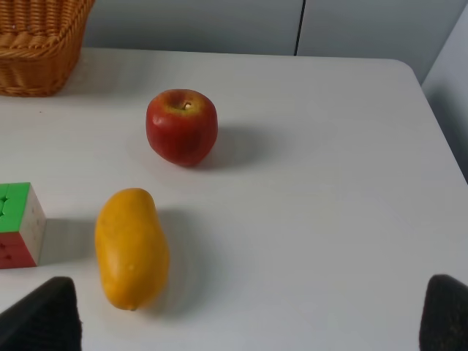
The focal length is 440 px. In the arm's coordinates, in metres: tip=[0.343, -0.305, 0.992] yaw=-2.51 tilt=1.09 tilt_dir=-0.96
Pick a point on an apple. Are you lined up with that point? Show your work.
Apple: pixel (181, 125)
Spot straight below the gripper: below the picture
Error right in the picture ≈ -0.040 m
Error up in the picture ≈ 0.274 m
Picture right, in the arm's axes = (cos(yaw), sin(yaw)) = (cos(-2.51), sin(-2.51)) = (-0.807, -0.590)
Picture up, in the arm's axes = (-sin(yaw), cos(yaw)) = (0.590, -0.807)
Move = error right × picture right + error up × picture up = -0.040 × (-0.807, -0.590) + 0.274 × (0.590, -0.807) = (0.194, -0.198) m
Target = tip + move = (0.343, -0.305) + (0.194, -0.198) = (0.537, -0.503) m
Length of the move = √(0.194² + (-0.198)²) = 0.277 m
Lined up (within 0.02 m)? 0.277 ≥ 0.02, so no
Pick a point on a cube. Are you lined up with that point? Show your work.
Cube: pixel (17, 224)
Spot straight below the gripper: below the picture
Error right in the picture ≈ -0.164 m
Error up in the picture ≈ 0.155 m
Picture right, in the arm's axes = (cos(yaw), sin(yaw)) = (cos(-2.51), sin(-2.51)) = (-0.807, -0.590)
Picture up, in the arm's axes = (-sin(yaw), cos(yaw)) = (0.590, -0.807)
Move = error right × picture right + error up × picture up = -0.164 × (-0.807, -0.590) + 0.155 × (0.590, -0.807) = (0.224, -0.028) m
Target = tip + move = (0.343, -0.305) + (0.224, -0.028) = (0.567, -0.333) m
Length of the move = √(0.224² + (-0.028)²) = 0.226 m
Lined up (within 0.02 m)? 0.226 ≥ 0.02, so no
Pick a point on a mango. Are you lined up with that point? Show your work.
Mango: pixel (131, 247)
Spot straight below the gripper: below the picture
Error right in the picture ≈ -0.070 m
Error up in the picture ≈ 0.132 m
Picture right, in the arm's axes = (cos(yaw), sin(yaw)) = (cos(-2.51), sin(-2.51)) = (-0.807, -0.590)
Picture up, in the arm's axes = (-sin(yaw), cos(yaw)) = (0.590, -0.807)
Move = error right × picture right + error up × picture up = -0.070 × (-0.807, -0.590) + 0.132 × (0.590, -0.807) = (0.134, -0.065) m
Target = tip + move = (0.343, -0.305) + (0.134, -0.065) = (0.477, -0.370) m
Length of the move = √(0.134² + (-0.065)²) = 0.149 m
Lined up (within 0.02 m)? 0.149 ≥ 0.02, so no
